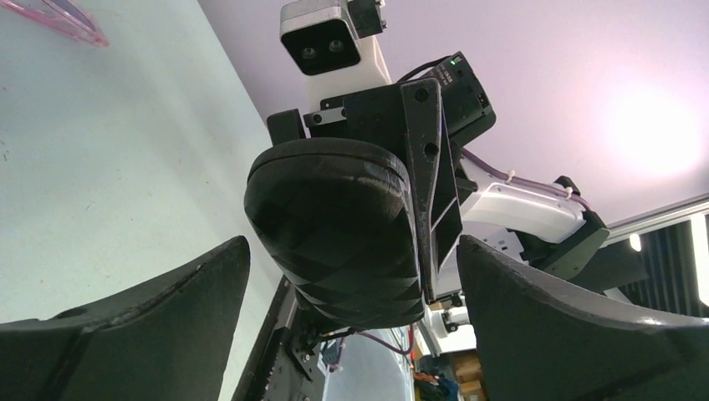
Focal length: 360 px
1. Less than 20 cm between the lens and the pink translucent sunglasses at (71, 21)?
No.
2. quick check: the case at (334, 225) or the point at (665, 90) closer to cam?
The case at (334, 225).
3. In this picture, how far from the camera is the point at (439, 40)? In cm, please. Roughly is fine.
Approx. 68 cm.
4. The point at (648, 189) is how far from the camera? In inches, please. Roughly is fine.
Approx. 31 in.
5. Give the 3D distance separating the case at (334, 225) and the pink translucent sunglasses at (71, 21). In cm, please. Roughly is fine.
Approx. 37 cm.
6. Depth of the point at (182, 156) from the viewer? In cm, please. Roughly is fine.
Approx. 43 cm.
